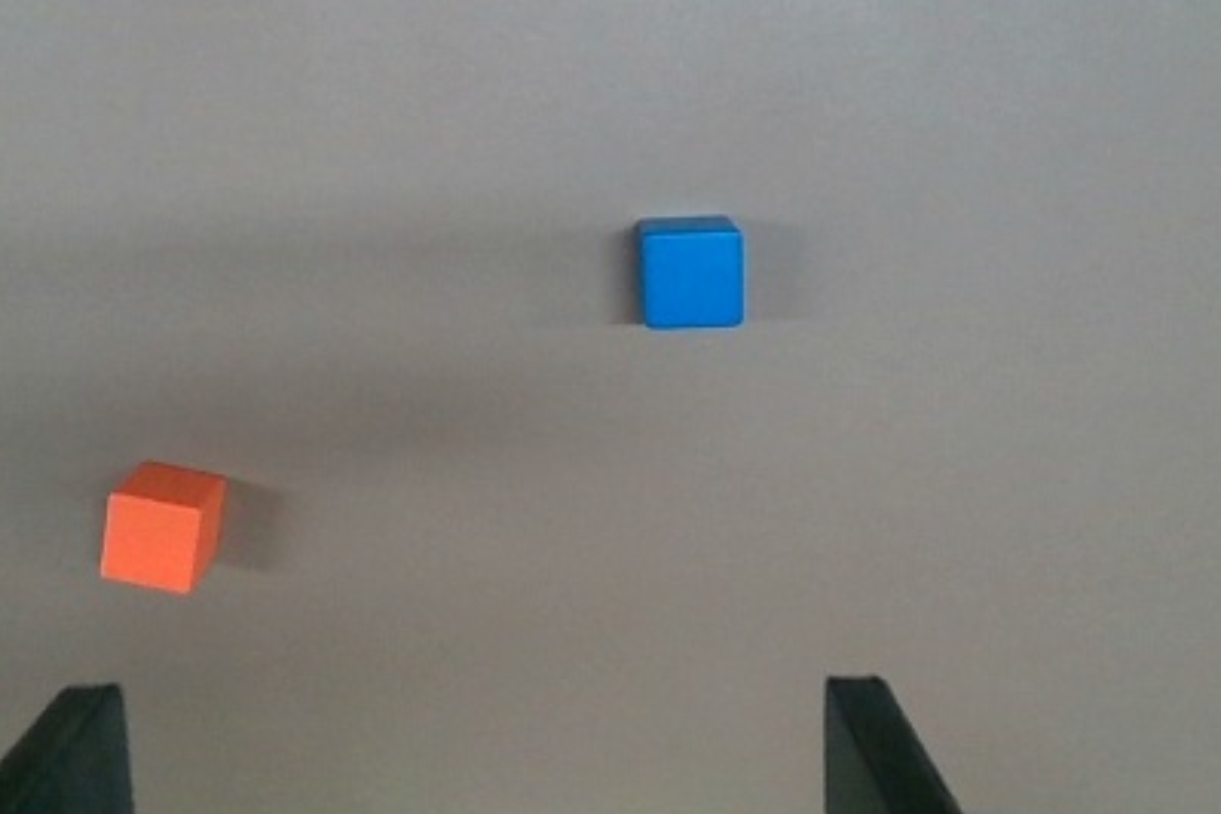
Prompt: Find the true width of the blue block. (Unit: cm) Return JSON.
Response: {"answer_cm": 5.0}

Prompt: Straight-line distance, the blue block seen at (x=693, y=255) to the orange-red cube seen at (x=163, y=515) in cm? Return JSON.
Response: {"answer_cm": 30.9}

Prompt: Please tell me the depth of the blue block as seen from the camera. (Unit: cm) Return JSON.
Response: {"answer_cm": 59.1}

